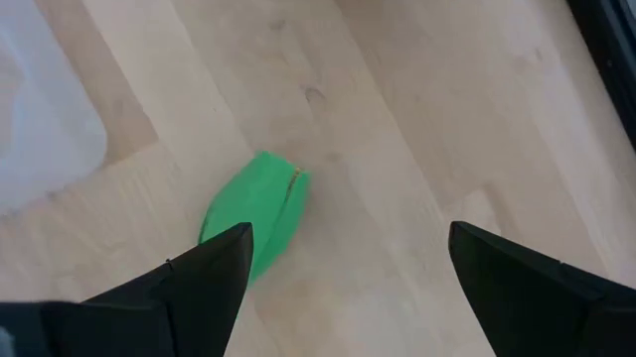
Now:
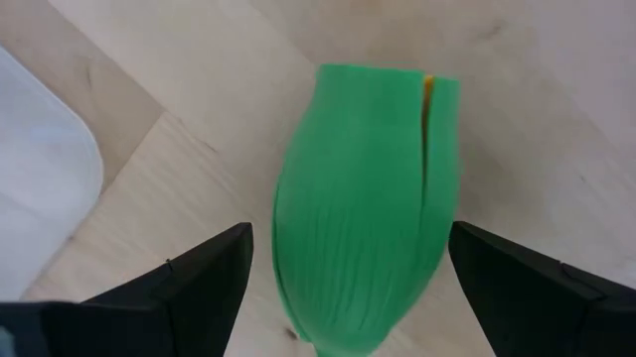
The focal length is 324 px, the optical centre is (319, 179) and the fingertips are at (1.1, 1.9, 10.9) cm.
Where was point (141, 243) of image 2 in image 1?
[108, 216]
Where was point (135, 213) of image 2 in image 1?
[111, 192]
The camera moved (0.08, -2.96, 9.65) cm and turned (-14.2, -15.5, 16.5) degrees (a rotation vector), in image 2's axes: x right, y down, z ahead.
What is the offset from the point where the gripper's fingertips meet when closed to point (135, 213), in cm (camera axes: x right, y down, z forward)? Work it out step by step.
Same point in image 1: (111, 192)
Lens distortion: small
With the camera's turn undone = (111, 192) rotated by (14.2, 15.5, -16.5) degrees = (218, 155)
Parallax in x = 218 - 135 = 83 px
Pixels from centre = 218 - 319 = -101 px
Depth = (focal length * move right - pixels from centre * move ahead) / parallax = (324 * 0.08 - (-101) * 9.65) / 83 = (25.92 - (-974.65)) / 83 = 1000.57 / 83 = 12.1 cm
Right of the camera = (x - centre x) * depth / focal length = (135 - 319) * 12.1 / 324 = -6.9 cm
Down from the camera = (y - centre y) * depth / focal length = (213 - 179) * 12.1 / 324 = 1.3 cm
Offset = (right, down, depth) - fingertips = (-6.9, 1.3, 12.1) - (1.1, 1.9, 10.9) = (-8.0, -0.6, 1.2) cm
Between the fingers? no
